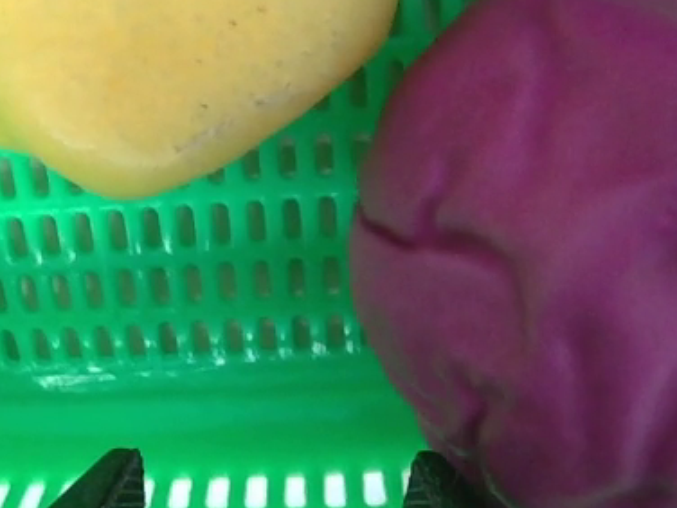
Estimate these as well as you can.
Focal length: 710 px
Prompt: what's the real distance pixel <555, 150> to pixel <447, 496>
Response: Around 47 millimetres.

Prompt: Please estimate how far pixel <658, 108> lies from pixel <663, 233>.
Response: Around 16 millimetres.

Prompt: Tell me the distance from the camera to pixel <663, 233>.
Response: Around 93 millimetres.

Prompt: Let me check the distance from pixel <553, 71> to pixel <497, 271>.
Response: Around 29 millimetres.

